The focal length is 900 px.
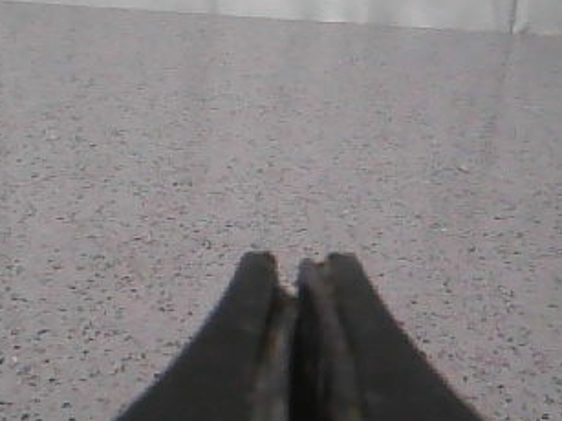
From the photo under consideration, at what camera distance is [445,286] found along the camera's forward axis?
34.6 centimetres

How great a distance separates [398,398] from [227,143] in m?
0.393

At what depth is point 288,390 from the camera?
103mm

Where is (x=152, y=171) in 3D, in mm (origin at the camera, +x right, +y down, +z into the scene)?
(-62, -19, 434)

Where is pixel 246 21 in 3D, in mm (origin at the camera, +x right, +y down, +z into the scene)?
(-29, -158, 738)

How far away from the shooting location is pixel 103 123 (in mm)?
492

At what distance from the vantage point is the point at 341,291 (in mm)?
110

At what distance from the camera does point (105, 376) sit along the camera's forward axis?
0.286 metres

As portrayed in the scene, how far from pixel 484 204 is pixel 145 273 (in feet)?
0.545

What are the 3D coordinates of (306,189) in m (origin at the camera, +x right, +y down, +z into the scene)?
(0.012, -0.010, 0.423)

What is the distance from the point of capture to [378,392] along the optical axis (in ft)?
0.281

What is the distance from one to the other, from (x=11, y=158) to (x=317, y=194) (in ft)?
0.492

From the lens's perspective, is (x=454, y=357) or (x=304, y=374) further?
(x=454, y=357)

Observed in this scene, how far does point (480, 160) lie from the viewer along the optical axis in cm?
47.1

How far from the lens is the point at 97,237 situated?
36.9 cm

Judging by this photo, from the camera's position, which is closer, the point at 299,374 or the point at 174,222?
the point at 299,374

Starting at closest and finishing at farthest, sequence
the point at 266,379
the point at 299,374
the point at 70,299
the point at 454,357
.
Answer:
the point at 266,379, the point at 299,374, the point at 454,357, the point at 70,299

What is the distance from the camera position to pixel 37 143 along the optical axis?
0.459 metres

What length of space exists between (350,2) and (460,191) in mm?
365

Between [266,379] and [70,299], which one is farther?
[70,299]

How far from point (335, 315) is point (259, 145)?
371mm

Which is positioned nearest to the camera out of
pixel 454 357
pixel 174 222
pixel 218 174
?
pixel 454 357
